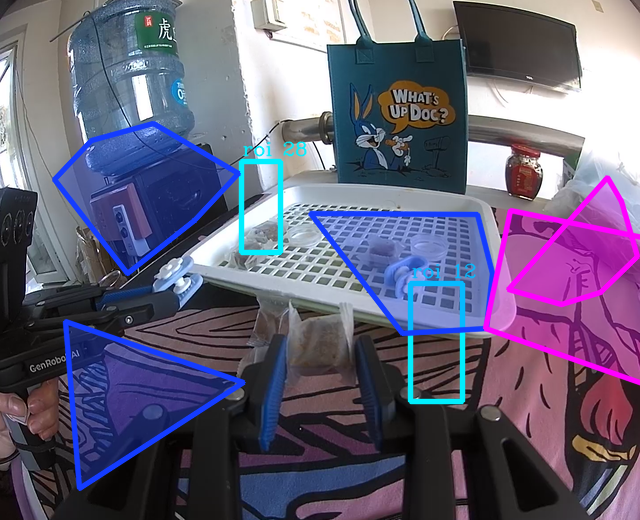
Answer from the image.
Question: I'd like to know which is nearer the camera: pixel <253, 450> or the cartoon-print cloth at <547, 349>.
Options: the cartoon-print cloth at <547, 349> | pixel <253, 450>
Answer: pixel <253, 450>

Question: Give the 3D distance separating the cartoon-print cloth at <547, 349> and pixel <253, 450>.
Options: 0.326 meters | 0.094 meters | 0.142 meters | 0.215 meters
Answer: 0.215 meters

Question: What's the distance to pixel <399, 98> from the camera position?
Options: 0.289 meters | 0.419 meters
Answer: 0.419 meters

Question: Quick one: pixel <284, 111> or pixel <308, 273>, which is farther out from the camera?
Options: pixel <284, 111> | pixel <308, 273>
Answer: pixel <284, 111>

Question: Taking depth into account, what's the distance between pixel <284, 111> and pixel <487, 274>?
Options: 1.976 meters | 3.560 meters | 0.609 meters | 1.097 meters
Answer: 0.609 meters

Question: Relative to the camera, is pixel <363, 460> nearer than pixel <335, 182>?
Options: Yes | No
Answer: Yes

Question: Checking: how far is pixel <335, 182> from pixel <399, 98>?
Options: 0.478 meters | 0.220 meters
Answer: 0.220 meters

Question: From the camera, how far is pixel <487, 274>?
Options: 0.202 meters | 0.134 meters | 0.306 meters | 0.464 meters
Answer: 0.202 meters

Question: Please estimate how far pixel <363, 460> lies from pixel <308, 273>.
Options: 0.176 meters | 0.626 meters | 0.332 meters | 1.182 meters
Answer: 0.176 meters

